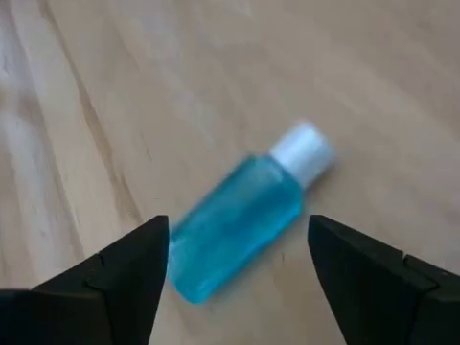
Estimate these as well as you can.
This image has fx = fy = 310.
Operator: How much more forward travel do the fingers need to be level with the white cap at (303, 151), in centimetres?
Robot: 3.4 centimetres
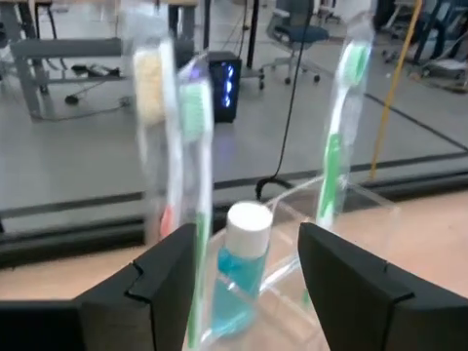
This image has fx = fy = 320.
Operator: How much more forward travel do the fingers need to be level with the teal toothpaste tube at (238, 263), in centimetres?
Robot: 4.4 centimetres
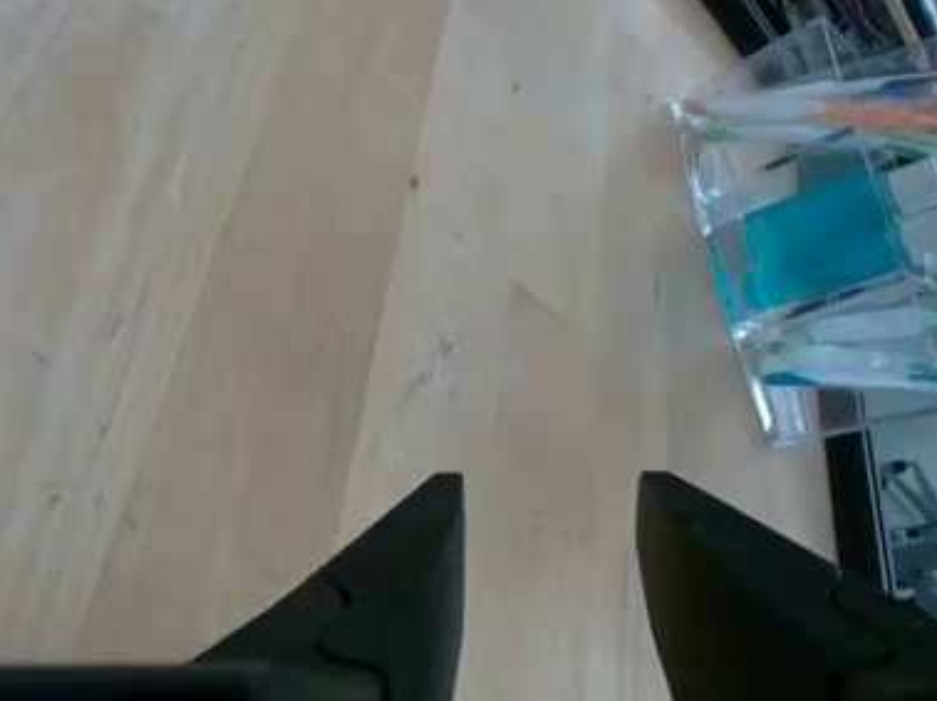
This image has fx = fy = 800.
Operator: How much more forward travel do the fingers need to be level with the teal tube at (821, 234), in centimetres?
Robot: 27.5 centimetres
